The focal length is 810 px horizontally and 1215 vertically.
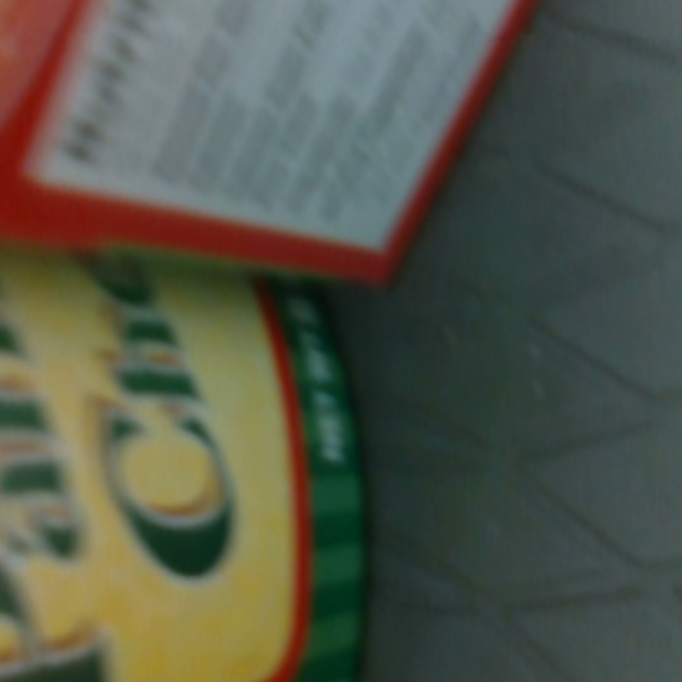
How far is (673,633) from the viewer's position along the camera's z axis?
0.221 ft

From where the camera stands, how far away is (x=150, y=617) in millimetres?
68

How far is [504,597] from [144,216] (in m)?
0.041

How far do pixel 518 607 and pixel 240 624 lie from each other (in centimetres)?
2.6

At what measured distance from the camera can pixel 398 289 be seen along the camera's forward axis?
0.088 m

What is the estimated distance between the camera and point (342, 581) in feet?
0.281

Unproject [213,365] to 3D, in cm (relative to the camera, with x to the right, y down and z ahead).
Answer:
(-1.2, 0.2, 7.7)

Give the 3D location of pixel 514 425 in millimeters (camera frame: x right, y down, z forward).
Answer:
(17, 5, 78)

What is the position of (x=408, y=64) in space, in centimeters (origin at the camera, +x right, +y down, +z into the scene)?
(0.6, -1.6, 7.2)

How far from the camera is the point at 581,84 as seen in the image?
0.075 meters

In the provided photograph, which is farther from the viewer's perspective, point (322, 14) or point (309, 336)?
point (309, 336)

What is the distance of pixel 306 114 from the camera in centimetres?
6.8

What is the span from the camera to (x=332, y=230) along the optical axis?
0.078 m

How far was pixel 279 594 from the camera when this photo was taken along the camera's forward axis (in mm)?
79

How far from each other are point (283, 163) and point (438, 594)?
3.4cm

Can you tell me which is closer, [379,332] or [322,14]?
[322,14]

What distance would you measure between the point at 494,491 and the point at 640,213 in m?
0.022

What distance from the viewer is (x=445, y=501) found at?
8.3 cm

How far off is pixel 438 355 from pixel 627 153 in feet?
0.075
